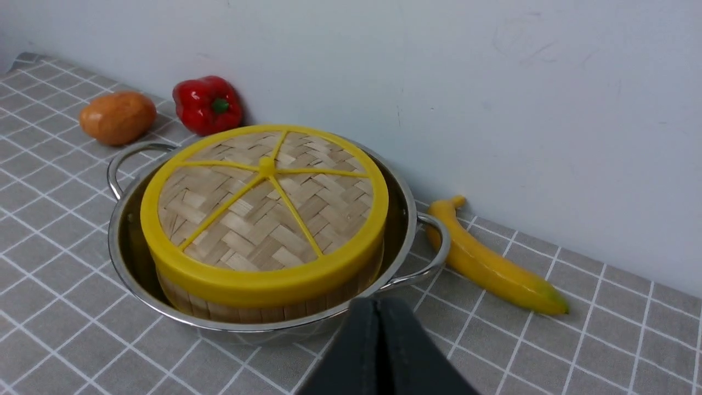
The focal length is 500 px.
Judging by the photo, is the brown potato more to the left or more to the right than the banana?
left
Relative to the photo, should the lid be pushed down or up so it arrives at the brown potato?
up
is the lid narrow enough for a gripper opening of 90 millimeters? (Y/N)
N
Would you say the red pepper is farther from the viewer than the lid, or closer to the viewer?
farther
